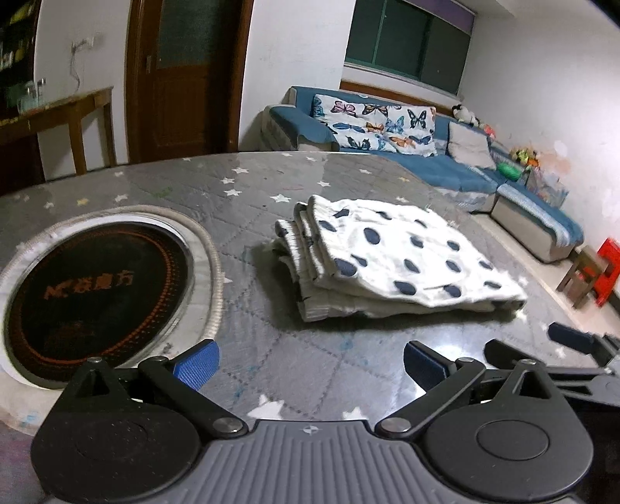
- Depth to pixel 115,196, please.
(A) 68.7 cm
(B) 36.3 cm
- B
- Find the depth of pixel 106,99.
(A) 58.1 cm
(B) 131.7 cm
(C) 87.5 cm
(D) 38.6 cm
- B
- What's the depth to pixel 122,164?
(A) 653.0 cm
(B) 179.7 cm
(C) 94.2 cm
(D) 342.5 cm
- B
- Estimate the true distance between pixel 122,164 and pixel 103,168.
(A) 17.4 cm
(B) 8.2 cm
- A
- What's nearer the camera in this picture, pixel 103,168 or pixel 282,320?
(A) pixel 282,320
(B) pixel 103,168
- A
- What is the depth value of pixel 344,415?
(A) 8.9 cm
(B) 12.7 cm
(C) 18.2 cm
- C
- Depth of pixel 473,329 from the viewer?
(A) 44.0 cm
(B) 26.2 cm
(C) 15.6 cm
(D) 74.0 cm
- B
